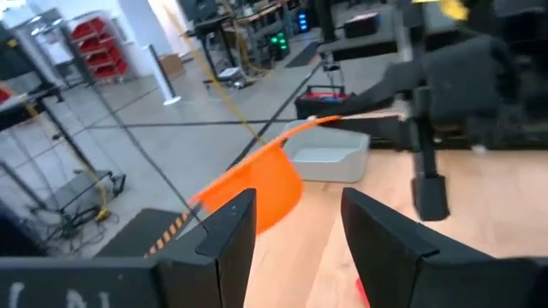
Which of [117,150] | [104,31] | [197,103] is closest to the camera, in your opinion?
[117,150]

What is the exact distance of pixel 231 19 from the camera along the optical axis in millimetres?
4185

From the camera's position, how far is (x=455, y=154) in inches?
21.78

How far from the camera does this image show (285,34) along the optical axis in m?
4.97

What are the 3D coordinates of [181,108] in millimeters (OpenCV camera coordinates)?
(-1414, -720, 4120)

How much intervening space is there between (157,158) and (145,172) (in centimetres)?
22.3

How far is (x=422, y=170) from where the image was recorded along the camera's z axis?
0.22 m

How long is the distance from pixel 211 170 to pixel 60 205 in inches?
51.14

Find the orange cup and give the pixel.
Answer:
(258,188)

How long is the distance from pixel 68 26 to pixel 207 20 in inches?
123.56

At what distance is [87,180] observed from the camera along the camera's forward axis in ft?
8.49

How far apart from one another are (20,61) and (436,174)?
2.72m

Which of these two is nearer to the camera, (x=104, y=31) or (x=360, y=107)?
(x=360, y=107)

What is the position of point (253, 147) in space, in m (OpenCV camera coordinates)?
(-0.204, -0.083, 2.554)

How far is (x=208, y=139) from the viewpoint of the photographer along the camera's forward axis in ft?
9.76

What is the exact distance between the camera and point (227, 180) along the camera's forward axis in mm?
224

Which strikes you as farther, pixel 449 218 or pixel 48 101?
pixel 48 101

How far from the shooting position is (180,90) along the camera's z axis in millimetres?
4970
